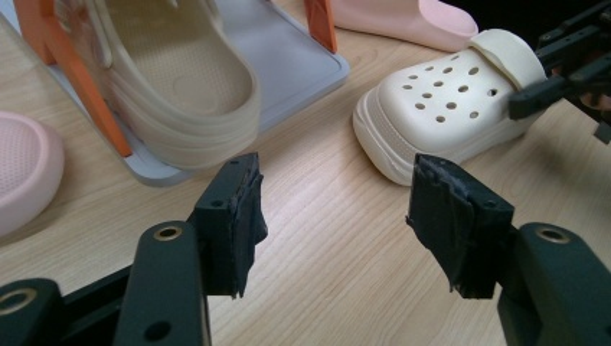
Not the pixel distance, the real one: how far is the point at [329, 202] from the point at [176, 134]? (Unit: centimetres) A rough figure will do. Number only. 13
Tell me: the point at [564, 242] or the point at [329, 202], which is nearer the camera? point at [564, 242]
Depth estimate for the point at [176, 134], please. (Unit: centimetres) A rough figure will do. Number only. 19
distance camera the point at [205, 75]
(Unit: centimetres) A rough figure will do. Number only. 23
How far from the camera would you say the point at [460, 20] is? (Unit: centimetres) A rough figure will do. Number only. 42
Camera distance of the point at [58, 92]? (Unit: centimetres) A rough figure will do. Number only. 25
